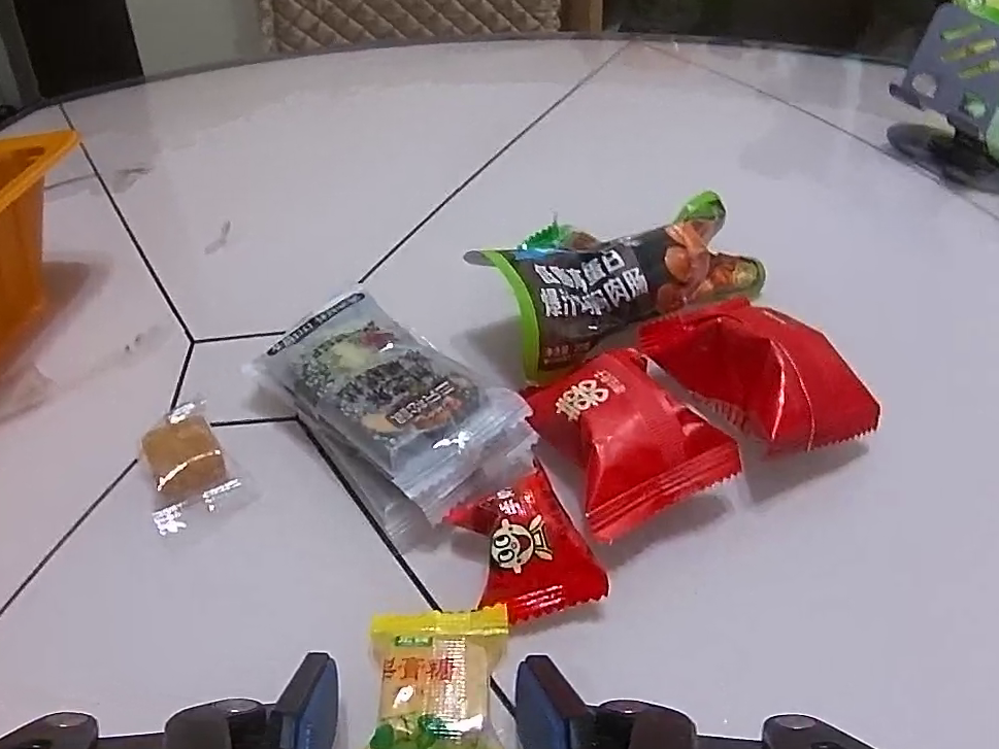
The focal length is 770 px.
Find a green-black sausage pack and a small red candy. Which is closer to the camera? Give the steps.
Green-black sausage pack: pixel (623, 281), depth ≈ 22.9 cm
Small red candy: pixel (535, 549), depth ≈ 18.2 cm
Comparison: 18.2 < 22.9
Closer: small red candy
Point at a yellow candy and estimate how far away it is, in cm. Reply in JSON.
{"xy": [434, 701], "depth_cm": 16.4}
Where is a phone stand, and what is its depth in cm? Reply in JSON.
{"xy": [963, 75], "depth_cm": 30.4}
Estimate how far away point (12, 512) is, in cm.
22.6
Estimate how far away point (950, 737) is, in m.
0.153
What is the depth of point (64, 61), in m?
2.518
